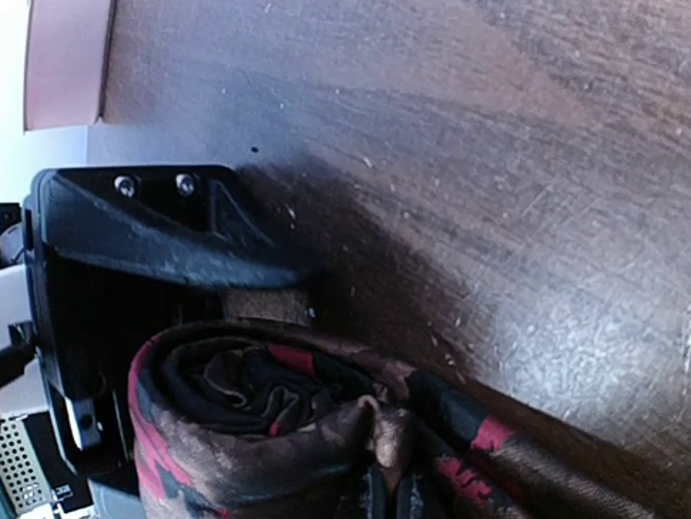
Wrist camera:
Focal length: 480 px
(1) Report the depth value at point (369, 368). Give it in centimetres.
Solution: 9.9 centimetres.
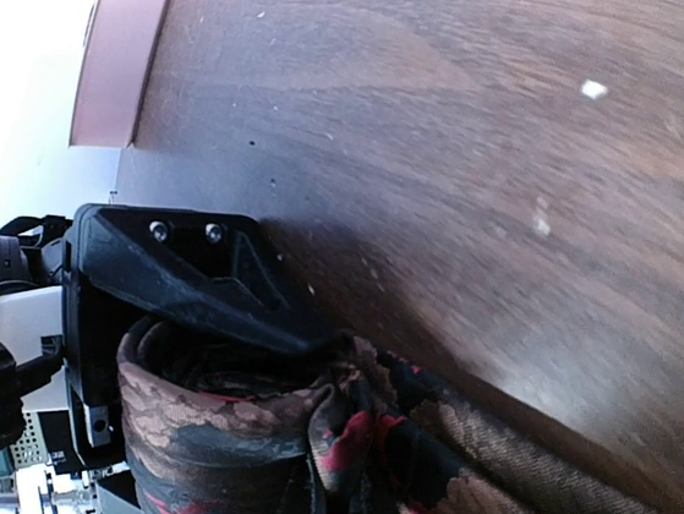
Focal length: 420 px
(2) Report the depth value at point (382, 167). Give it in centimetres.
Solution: 10.2 centimetres.
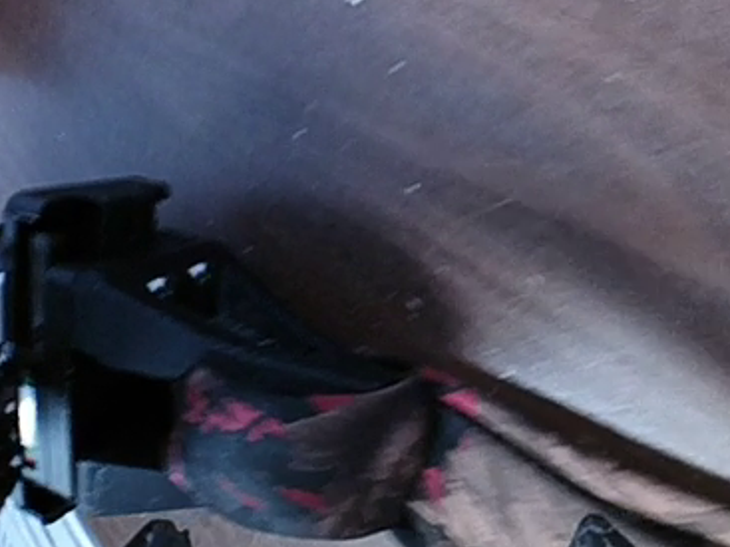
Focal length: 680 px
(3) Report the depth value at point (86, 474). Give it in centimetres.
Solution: 16.7 centimetres.
